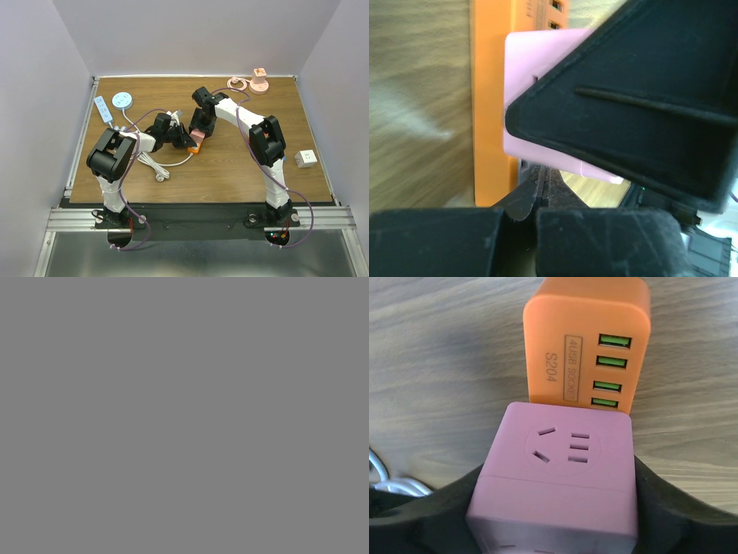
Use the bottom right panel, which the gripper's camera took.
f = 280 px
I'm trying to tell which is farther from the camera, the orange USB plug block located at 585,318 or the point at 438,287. The point at 438,287.
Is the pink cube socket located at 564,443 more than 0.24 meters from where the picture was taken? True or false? False.
